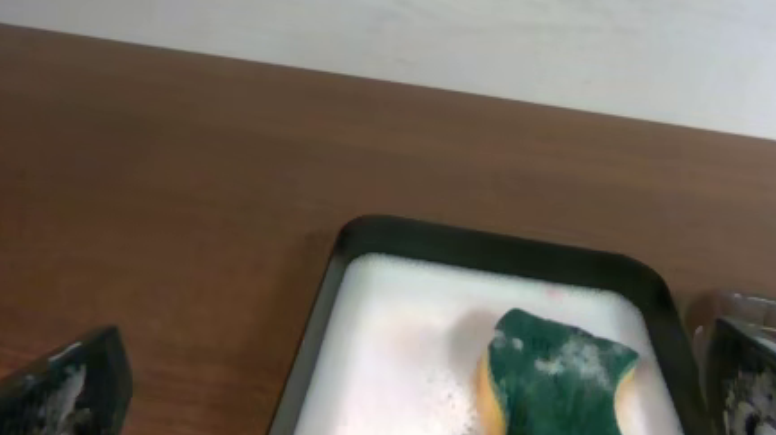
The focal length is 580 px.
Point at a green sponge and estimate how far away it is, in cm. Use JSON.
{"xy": [552, 369], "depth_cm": 26.8}
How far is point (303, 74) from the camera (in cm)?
61.3
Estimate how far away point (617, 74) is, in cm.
60.2
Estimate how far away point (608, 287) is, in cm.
34.6
